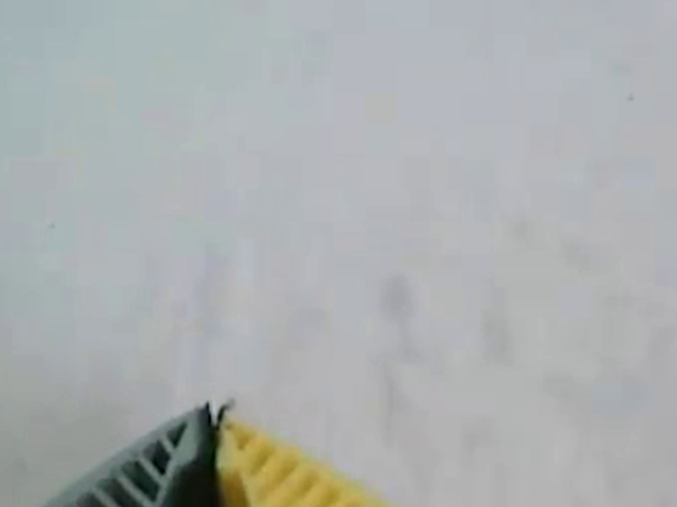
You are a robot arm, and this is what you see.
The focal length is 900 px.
The scene depth at the surface at column 639, row 15 is 25 centimetres.
In terms of distance to the camera, between the surface at column 65, row 391 and the surface at column 503, row 29 the larger belongs to the surface at column 503, row 29.
The surface at column 497, row 437 lies at a distance from the surface at column 503, row 29 of about 12 centimetres.
Between the surface at column 497, row 437 and the surface at column 571, row 149, the lens is nearest to the surface at column 497, row 437.
Looking through the camera, the surface at column 246, row 359 is about 20 centimetres away.
Measured from the camera, the surface at column 420, row 284 is 21 centimetres away.
Measured point to point, the surface at column 639, row 15 and the surface at column 420, row 284 are 10 centimetres apart.
